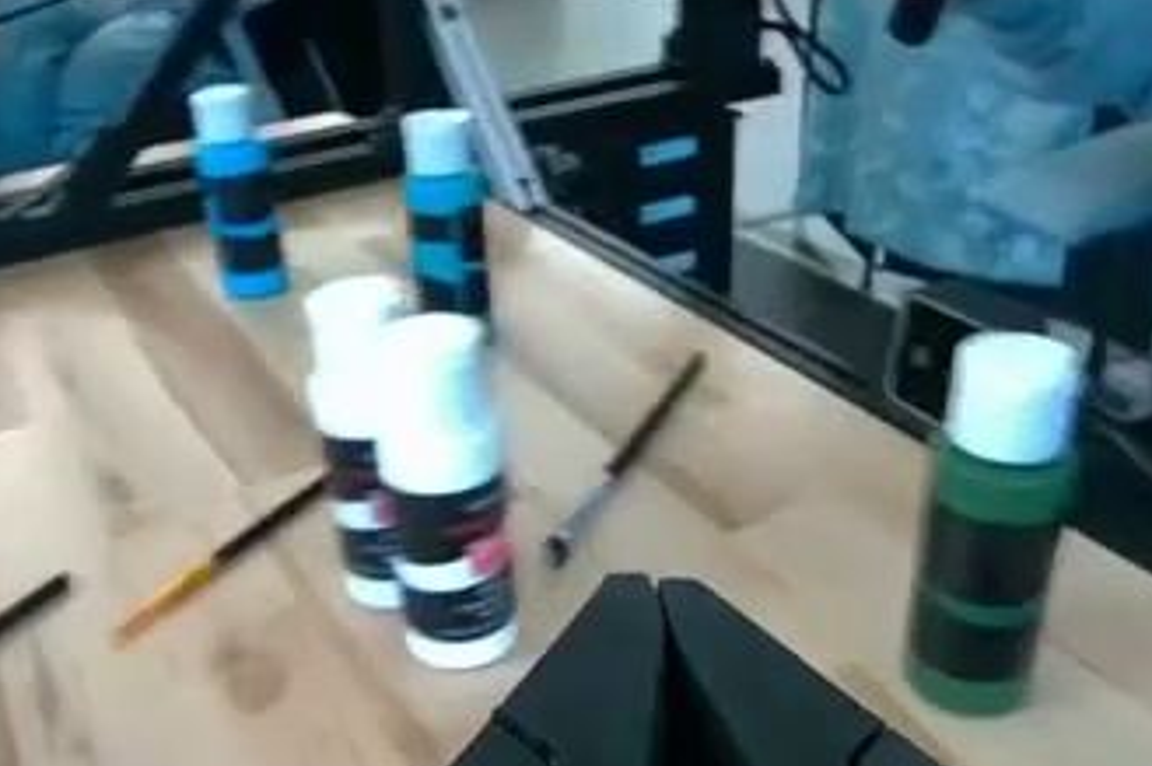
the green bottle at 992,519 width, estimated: 0.031 metres
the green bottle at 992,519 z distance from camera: 0.266 metres
